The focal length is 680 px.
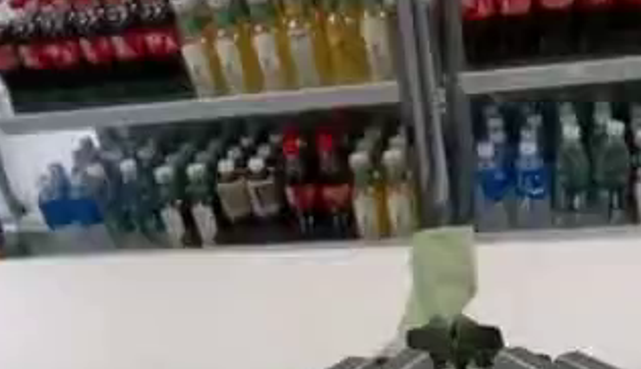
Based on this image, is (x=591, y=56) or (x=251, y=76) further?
(x=251, y=76)

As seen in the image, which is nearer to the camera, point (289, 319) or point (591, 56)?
point (289, 319)

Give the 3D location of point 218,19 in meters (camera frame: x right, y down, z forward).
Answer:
(-0.186, -0.311, 1.334)

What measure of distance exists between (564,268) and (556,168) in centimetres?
77.5

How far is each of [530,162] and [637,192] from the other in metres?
0.211

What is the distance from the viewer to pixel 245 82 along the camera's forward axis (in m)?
1.363

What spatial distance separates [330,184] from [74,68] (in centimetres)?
56.8

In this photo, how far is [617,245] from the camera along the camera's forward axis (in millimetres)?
511

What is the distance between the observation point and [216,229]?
151.1cm

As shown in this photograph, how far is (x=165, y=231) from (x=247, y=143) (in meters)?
0.262

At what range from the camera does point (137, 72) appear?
1438 millimetres

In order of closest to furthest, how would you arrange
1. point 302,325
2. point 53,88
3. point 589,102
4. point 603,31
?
point 302,325 → point 603,31 → point 589,102 → point 53,88

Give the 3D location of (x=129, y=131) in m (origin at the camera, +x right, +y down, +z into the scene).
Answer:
(-0.444, -0.124, 1.705)

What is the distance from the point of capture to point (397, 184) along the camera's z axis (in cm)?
134.5

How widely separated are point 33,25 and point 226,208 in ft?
1.702

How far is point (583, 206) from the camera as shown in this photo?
4.089ft

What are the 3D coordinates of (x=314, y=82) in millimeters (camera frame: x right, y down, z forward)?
(-6, -195, 1322)

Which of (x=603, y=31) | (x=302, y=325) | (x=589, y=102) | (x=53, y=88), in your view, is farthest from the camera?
(x=53, y=88)

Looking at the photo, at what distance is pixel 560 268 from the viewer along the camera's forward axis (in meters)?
0.502

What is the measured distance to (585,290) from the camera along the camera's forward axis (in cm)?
46.9

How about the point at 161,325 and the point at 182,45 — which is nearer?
the point at 161,325

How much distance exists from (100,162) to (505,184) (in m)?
0.882

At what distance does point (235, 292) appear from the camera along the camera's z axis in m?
0.574
